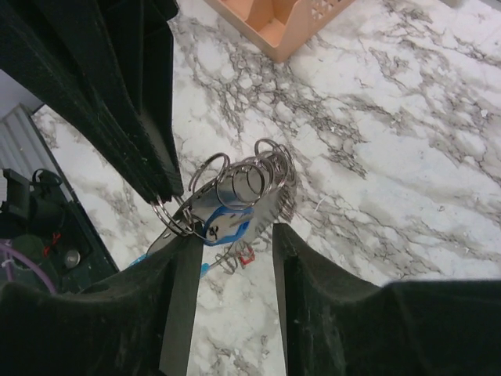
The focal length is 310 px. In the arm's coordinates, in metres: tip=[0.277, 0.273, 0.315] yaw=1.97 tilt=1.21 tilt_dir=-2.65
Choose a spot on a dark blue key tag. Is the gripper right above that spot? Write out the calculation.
Dark blue key tag: at (223, 229)
Where the gripper would land: (237, 227)
Offset right in the image: about -0.006 m
Offset up in the image: about -0.001 m
Image right, in the arm's axes = (cos(yaw), sin(yaw)) = (cos(1.97), sin(1.97)) = (-0.389, 0.921)
Image up, in the arm's axes = (-sin(yaw), cos(yaw)) = (-0.921, -0.389)
Move = offset right * image right + offset up * image up = -0.006 * (-0.389, 0.921) + (-0.001) * (-0.921, -0.389) = (0.003, -0.005) m
Target = tip + move = (0.277, 0.273) + (0.003, -0.005) = (0.280, 0.268) m
Distance to move = sqrt(0.003^2 + (-0.005)^2) = 0.006 m
Lined up (within 0.02 m)? 0.006 < 0.02, so yes
